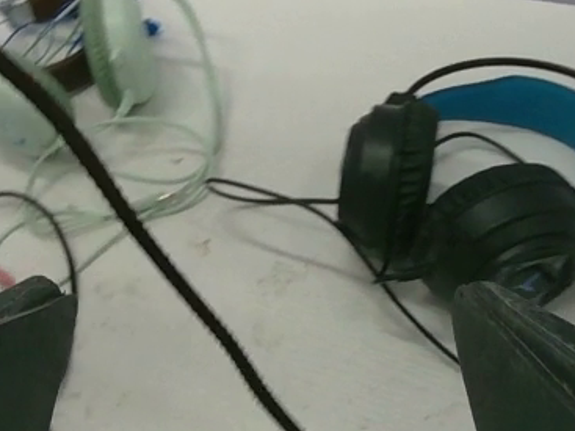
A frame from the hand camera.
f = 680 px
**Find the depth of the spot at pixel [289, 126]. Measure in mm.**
Depth: 570 mm.

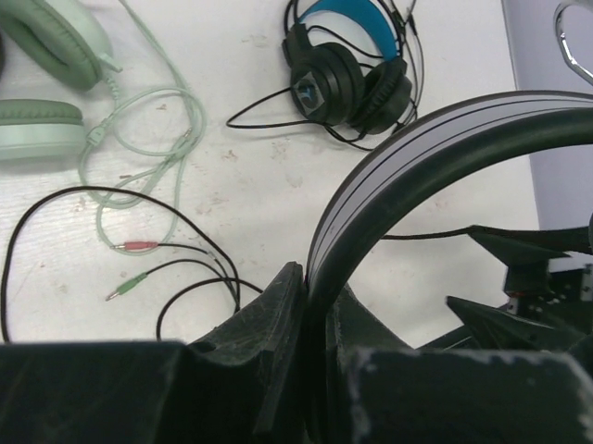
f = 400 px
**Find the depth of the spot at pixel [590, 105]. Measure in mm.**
Depth: 88 mm.

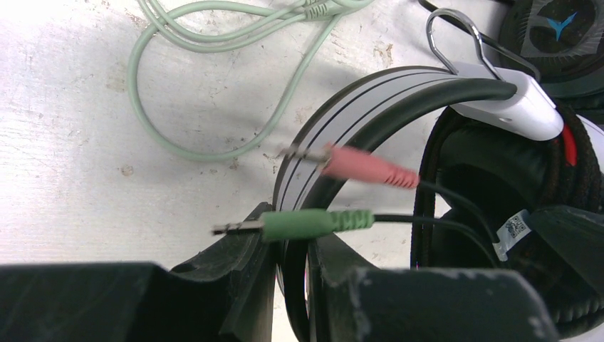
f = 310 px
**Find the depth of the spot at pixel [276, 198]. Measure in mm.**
Depth: 131 mm.

